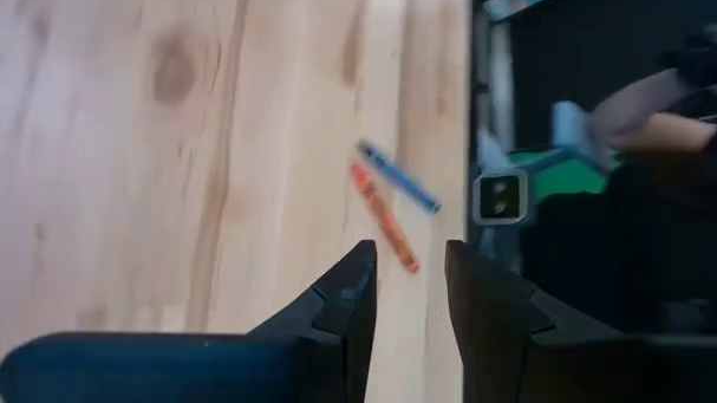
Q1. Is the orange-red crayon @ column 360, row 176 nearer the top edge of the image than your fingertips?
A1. yes

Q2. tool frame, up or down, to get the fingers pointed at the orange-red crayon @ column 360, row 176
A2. down

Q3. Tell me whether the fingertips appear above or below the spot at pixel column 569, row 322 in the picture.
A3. above

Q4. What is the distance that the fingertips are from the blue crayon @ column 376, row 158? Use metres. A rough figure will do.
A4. 0.17 metres

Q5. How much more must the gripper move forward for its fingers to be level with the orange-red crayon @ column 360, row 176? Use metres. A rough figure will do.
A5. 0.15 metres

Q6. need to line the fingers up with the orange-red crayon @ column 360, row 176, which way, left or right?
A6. left

